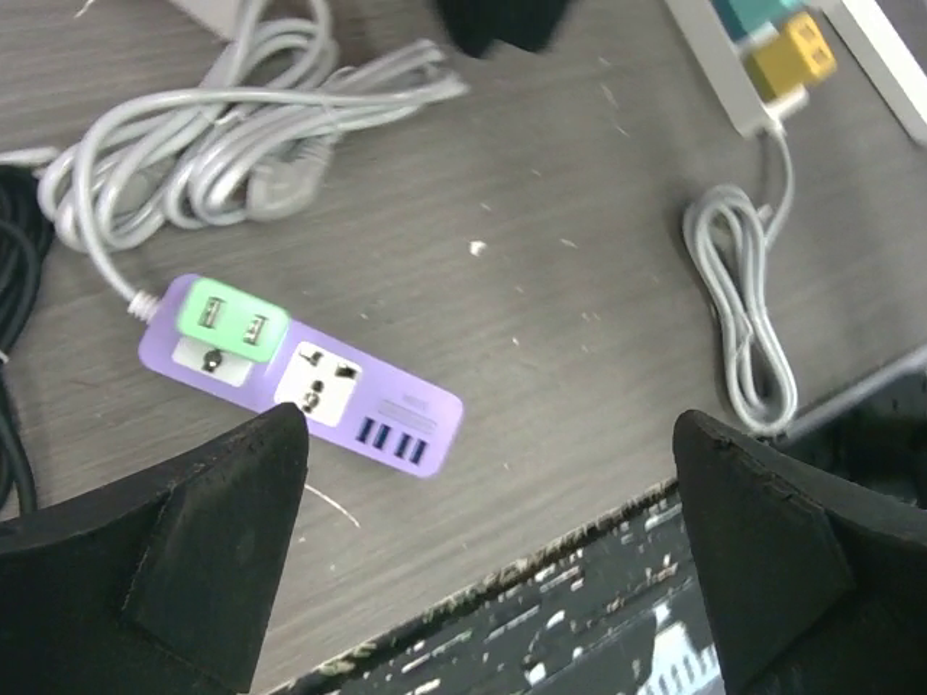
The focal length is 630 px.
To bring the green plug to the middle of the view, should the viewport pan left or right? Left
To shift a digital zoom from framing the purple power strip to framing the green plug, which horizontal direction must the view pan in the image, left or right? Left
